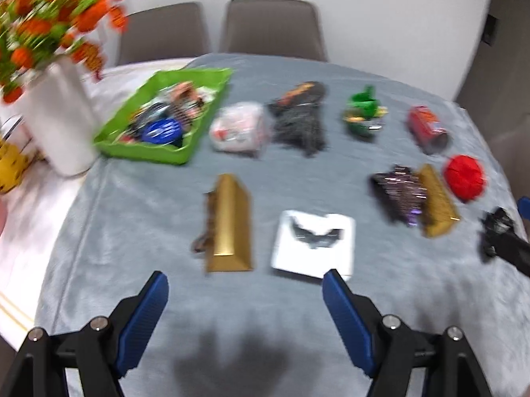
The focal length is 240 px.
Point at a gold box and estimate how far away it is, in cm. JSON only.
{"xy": [233, 225], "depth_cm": 23.6}
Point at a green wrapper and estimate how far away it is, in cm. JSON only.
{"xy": [362, 111], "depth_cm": 31.8}
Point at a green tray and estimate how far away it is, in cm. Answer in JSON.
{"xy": [163, 111], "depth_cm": 36.8}
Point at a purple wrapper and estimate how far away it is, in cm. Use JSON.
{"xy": [400, 191], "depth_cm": 26.2}
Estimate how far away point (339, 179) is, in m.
0.316
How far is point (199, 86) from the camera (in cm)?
44.6
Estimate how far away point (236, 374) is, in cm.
19.3
